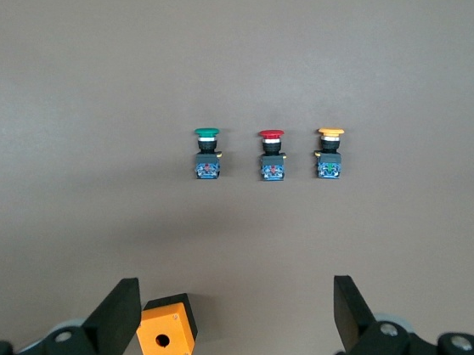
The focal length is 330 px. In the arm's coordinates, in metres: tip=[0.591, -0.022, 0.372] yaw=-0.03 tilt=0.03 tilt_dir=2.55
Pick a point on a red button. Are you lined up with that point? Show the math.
Red button: pixel (267, 133)
Where the gripper would land: (255, 176)
Offset right in the picture ≈ 0.019 m
Offset up in the picture ≈ 0.070 m
Picture right, in the arm's axes = (cos(yaw), sin(yaw)) = (cos(-0.03), sin(-0.03)) = (1.000, -0.030)
Picture up, in the arm's axes = (-sin(yaw), cos(yaw)) = (0.030, 1.000)
Move = offset right · picture right + offset up · picture up = 0.019 · (1.000, -0.030) + 0.070 · (0.030, 1.000) = (0.021, 0.069) m
New position = tip + move = (0.591, -0.022) + (0.021, 0.069) = (0.612, 0.047) m
Distance to move = √(0.021² + 0.069²) = 0.072 m
Lined up (within 0.02 m)? 0.072 ≥ 0.02, so no
